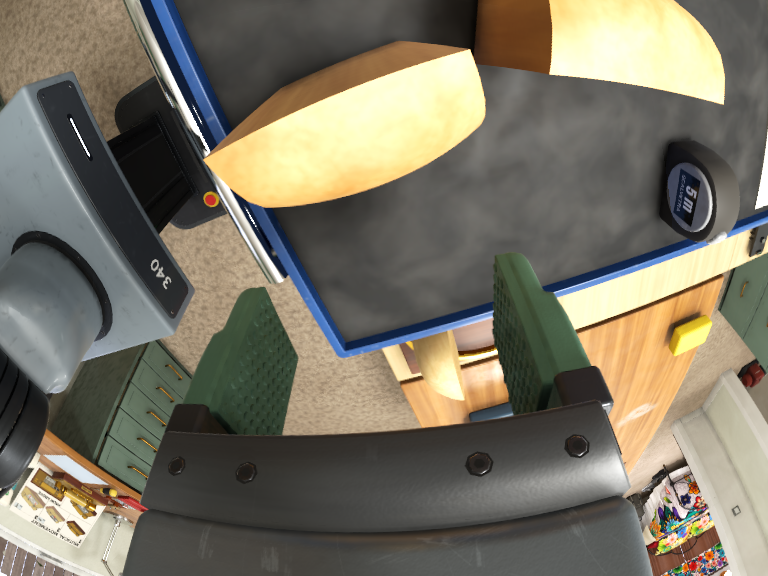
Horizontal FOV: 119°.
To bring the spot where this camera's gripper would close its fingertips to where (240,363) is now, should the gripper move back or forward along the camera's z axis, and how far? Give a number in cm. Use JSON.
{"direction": "back", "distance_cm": 3.2}

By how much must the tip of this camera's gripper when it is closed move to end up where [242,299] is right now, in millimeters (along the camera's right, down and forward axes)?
(-48, -5, -12)

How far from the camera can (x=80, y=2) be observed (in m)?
0.676

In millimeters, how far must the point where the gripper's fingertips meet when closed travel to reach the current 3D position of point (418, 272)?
154

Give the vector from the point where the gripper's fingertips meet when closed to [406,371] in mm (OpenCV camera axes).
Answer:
(37, 130, 472)

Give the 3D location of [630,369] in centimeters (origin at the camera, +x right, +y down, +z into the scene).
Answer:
(53.7, 17.8, 67.0)

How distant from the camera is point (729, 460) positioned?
7.148 ft

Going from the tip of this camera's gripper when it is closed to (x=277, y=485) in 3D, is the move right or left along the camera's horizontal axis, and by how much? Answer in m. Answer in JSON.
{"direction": "left", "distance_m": 0.020}

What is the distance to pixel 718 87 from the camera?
0.090 m

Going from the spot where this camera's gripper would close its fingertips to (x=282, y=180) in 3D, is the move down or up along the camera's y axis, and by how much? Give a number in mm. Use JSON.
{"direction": "up", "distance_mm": 44}

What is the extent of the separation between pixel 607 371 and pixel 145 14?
0.895 meters

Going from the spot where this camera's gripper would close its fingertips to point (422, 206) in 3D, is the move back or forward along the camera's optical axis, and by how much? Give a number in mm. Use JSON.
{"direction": "forward", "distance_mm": 117}

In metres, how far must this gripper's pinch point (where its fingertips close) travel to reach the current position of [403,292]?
0.163

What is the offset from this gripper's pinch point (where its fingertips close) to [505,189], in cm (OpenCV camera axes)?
(8.4, -7.7, 11.1)

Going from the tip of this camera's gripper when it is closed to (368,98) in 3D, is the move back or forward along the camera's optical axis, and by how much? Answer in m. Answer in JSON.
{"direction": "back", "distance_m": 0.032}

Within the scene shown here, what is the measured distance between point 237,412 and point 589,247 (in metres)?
0.288

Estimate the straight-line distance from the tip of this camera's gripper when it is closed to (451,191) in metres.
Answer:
0.141

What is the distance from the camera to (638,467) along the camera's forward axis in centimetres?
350.0

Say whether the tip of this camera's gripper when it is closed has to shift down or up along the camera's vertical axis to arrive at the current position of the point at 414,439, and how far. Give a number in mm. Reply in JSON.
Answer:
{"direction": "down", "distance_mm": 19}

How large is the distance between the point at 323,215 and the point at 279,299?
1.330 m
